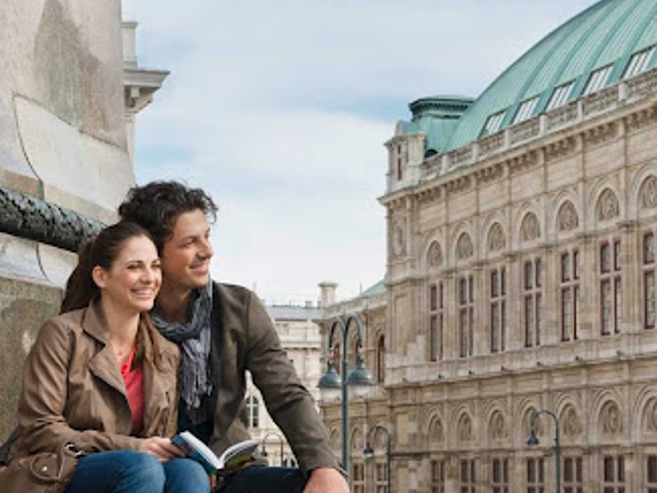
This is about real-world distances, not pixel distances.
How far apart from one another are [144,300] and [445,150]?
60.2 m

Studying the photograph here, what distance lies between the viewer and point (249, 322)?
18.0 feet

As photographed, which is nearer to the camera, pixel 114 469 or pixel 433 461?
pixel 114 469

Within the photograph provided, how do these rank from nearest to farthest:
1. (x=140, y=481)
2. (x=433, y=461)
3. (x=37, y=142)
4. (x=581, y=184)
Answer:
(x=140, y=481) < (x=37, y=142) < (x=581, y=184) < (x=433, y=461)

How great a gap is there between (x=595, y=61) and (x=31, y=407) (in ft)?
171

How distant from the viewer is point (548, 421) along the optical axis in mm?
54647

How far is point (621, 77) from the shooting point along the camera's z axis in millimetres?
53174

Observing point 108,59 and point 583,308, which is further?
point 583,308

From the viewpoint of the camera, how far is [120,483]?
185 inches

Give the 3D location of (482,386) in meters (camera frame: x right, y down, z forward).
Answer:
(4.89, 4.47, 59.50)

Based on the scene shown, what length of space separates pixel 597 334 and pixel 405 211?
1508cm

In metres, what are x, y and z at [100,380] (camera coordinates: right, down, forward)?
(-0.62, 0.36, 5.08)

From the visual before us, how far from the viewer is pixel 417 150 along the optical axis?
6550 centimetres

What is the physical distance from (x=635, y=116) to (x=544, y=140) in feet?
17.1

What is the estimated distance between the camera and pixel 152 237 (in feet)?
17.7

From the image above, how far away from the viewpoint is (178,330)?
5404 millimetres

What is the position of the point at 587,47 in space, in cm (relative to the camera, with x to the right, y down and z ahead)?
(798, -614, 5776)

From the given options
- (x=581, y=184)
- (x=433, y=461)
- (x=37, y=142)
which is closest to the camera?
(x=37, y=142)

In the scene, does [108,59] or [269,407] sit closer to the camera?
[269,407]

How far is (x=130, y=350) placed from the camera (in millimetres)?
5246

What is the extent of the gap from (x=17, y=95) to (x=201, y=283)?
1567 millimetres

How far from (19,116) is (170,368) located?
1688 millimetres

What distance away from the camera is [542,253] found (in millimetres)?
55148
